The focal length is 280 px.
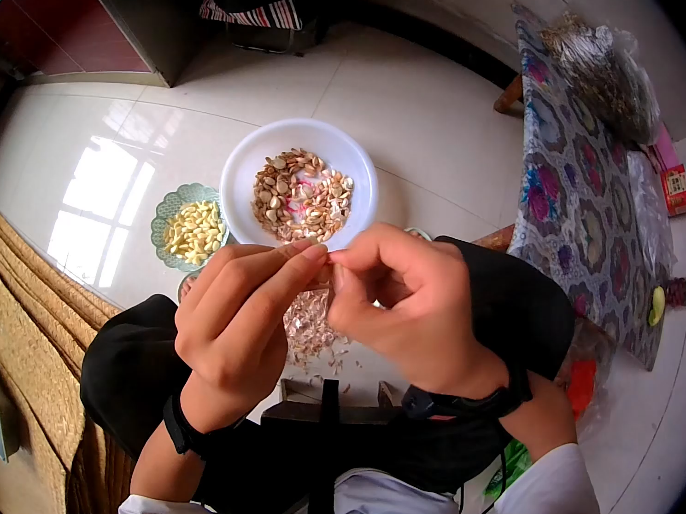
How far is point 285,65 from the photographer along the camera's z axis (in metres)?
0.693

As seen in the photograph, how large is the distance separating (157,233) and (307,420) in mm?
539

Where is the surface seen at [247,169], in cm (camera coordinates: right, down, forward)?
(-22.0, -20.9, 61.5)

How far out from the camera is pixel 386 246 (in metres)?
0.128

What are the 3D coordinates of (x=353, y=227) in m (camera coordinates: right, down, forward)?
(0.023, -0.064, 0.613)

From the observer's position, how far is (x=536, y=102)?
34.4 centimetres

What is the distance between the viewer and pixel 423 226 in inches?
27.11

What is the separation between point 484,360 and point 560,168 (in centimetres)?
39.3

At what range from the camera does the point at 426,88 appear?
74.4 cm

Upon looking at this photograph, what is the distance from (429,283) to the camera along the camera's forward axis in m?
0.119

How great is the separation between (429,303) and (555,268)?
32.9 centimetres

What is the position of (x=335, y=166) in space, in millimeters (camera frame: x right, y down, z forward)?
(-15, -218, 660)

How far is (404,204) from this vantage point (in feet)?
2.295

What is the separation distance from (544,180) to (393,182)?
1.388 ft

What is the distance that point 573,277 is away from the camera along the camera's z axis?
0.325 meters

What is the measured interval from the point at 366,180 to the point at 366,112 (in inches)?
10.10

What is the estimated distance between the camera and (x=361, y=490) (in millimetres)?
258
